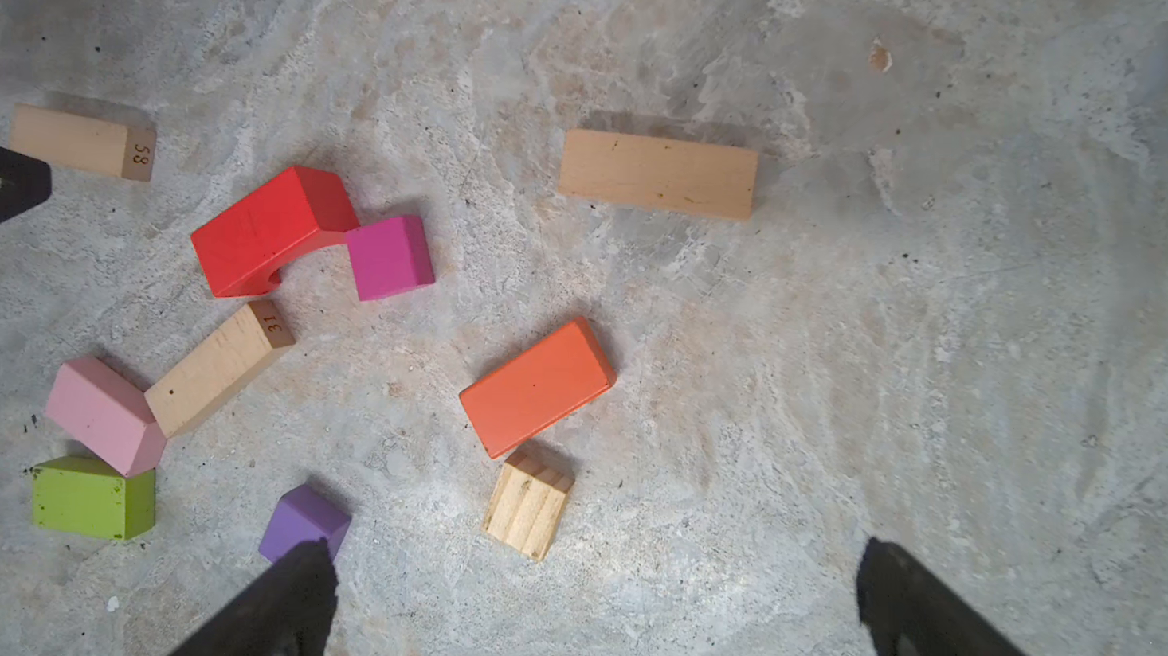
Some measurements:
Moving your eyes upward from the bottom of the picture, which do you hit first: the orange block at pixel (558, 375) or the lime green block at pixel (86, 501)?
A. the orange block
B. the lime green block

B. the lime green block

Measuring x from the photo's centre, increasing to the right, is the lime green block at pixel (86, 501)'s horizontal error positive or negative?
A. positive
B. negative

B. negative

Trimming the image from the bottom edge upward, which of the small tan cube at pixel (532, 491) or the tan block at pixel (250, 341) stays visible longer?
A. the tan block
B. the small tan cube

A. the tan block

Between the tan block at pixel (250, 341) and the orange block at pixel (558, 375), which would max() with key set to pixel x return, the tan block at pixel (250, 341) or the orange block at pixel (558, 375)?
A. the tan block
B. the orange block

B. the orange block

If the two objects switched spots, which would shift left in the camera's view, the orange block at pixel (558, 375) or the lime green block at pixel (86, 501)?
A. the lime green block
B. the orange block

B. the orange block

In this photo, which edge of the small tan cube at pixel (532, 491) faces toward the tan block at pixel (250, 341): right or left?
A. right
B. left

B. left

